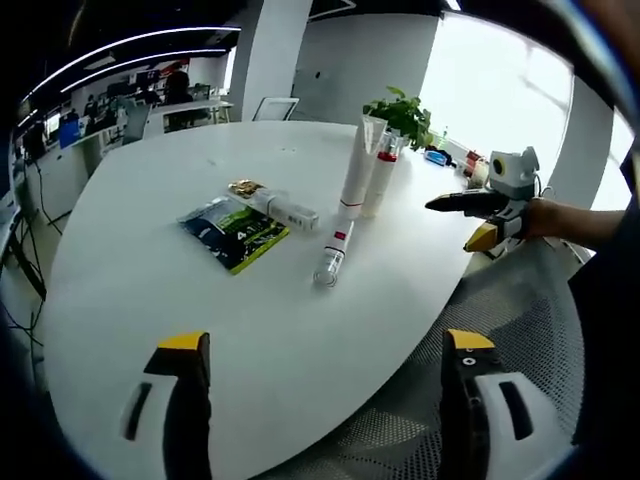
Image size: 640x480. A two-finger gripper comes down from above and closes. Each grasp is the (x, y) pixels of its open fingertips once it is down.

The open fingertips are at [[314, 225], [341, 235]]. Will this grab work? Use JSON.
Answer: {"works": false, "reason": "finger_hits_object"}

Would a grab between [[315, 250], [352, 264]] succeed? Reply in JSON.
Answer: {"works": true}

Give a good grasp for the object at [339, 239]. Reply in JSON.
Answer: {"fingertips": [[320, 246], [350, 257]]}

